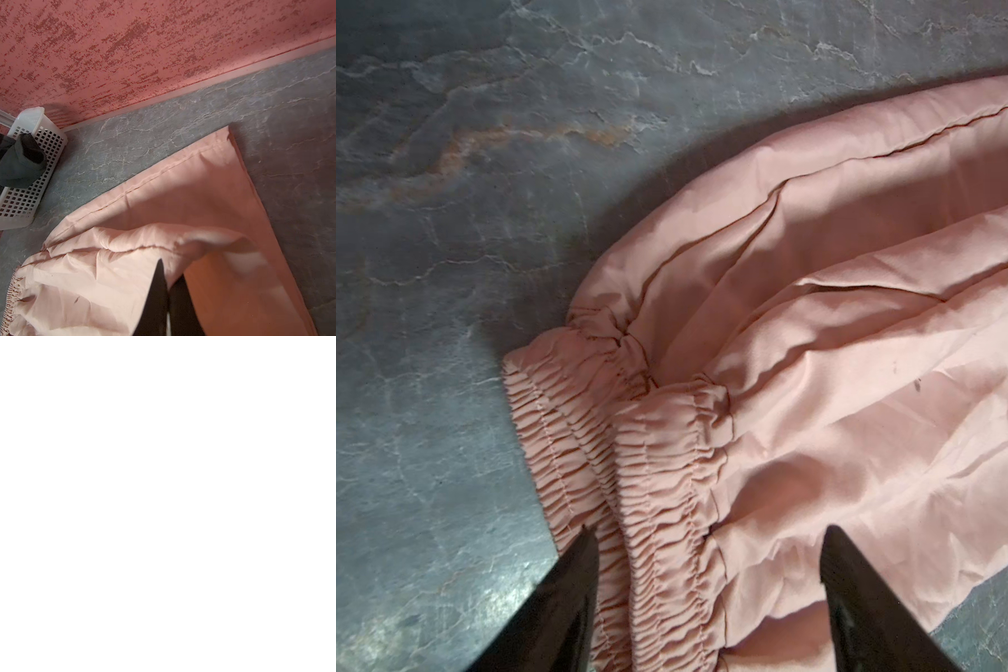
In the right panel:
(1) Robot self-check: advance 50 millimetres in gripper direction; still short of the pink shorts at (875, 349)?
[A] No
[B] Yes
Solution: B
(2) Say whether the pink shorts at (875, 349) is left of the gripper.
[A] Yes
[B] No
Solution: B
